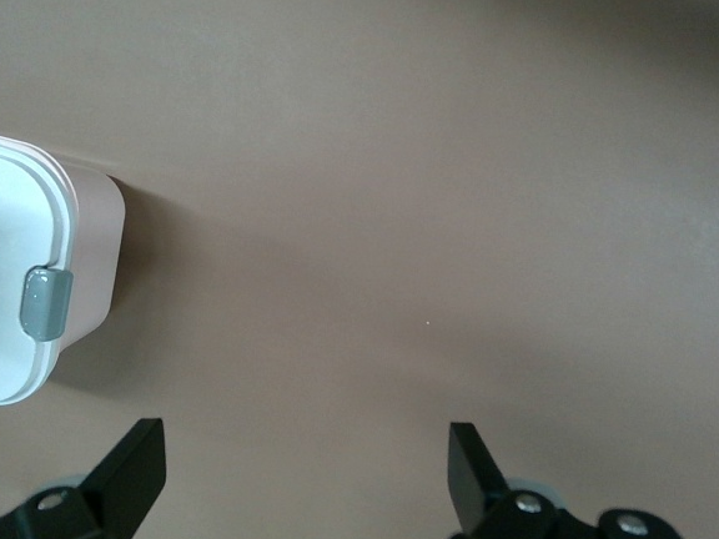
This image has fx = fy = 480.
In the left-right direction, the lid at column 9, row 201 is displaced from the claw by 24.6 centimetres to the left.
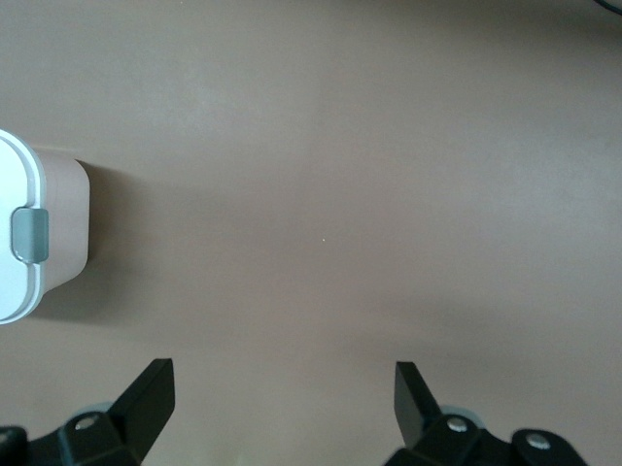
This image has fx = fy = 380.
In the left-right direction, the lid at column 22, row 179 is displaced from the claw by 29.4 centimetres to the left.
